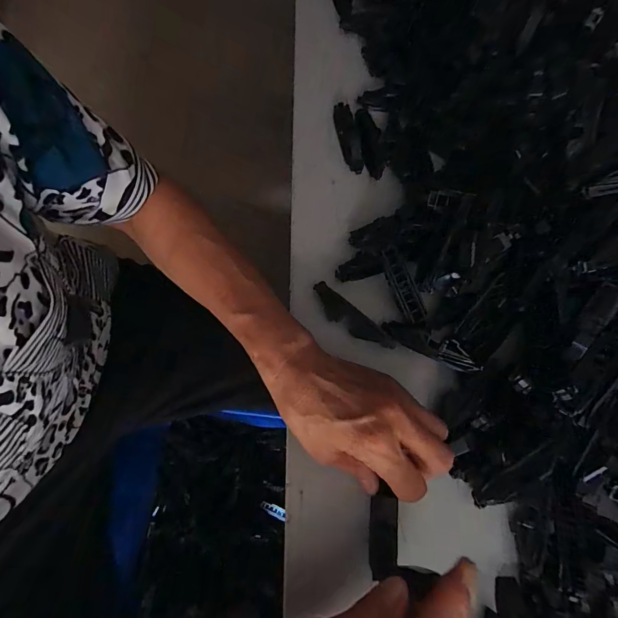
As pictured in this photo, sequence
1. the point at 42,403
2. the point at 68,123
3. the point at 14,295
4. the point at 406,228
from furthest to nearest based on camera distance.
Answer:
the point at 406,228, the point at 42,403, the point at 68,123, the point at 14,295

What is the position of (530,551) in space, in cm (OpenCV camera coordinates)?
(15.6, 17.1, 25.7)

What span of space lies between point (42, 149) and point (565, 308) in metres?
0.371

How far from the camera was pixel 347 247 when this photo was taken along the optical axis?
33.1cm

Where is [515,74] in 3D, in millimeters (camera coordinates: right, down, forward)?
(182, -207, 323)

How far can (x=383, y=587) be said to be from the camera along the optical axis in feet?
0.663

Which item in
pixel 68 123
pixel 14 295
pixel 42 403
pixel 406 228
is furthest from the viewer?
pixel 406 228

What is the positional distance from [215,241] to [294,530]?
22.6 centimetres

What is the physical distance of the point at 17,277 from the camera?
0.675 ft

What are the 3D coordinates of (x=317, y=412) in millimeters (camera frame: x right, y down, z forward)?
(5, 67, 237)

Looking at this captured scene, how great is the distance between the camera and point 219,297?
27.8 centimetres

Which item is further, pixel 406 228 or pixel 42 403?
pixel 406 228

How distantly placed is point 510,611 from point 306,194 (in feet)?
1.168

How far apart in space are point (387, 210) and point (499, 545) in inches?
10.86

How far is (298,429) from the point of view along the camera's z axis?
246 millimetres

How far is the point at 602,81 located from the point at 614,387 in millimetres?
241

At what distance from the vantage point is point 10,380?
8.37 inches

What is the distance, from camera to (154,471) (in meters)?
0.643

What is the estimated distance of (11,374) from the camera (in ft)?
0.693

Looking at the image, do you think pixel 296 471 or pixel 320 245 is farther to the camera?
pixel 320 245

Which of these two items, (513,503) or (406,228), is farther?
(406,228)

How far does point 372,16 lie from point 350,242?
298mm

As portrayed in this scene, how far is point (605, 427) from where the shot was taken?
0.867 feet
